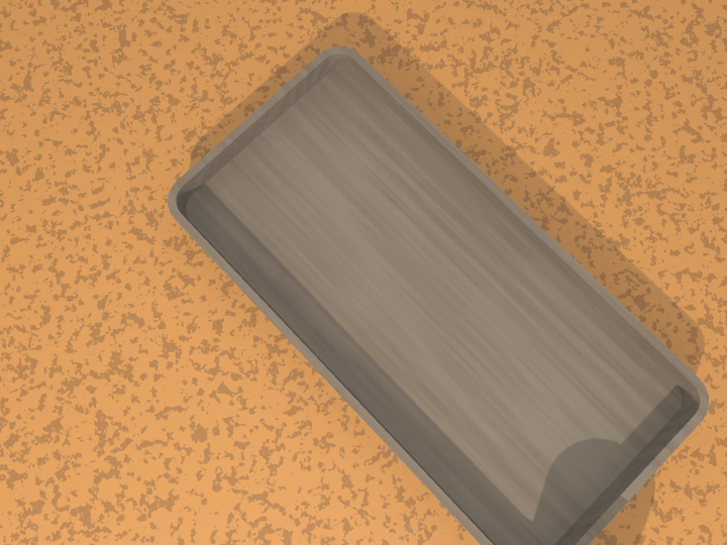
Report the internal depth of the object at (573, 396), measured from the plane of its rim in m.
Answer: 0.016 m
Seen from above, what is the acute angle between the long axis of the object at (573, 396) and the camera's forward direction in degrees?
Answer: 41°
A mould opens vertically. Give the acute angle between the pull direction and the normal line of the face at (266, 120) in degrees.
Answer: 89°
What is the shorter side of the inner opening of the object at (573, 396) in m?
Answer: 0.120 m
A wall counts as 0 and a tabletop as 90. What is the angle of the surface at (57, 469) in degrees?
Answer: 90°
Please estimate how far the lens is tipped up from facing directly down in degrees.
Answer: 9°
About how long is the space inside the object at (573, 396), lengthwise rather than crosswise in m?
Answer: 0.253 m
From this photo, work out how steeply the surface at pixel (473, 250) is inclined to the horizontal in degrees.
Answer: 0°
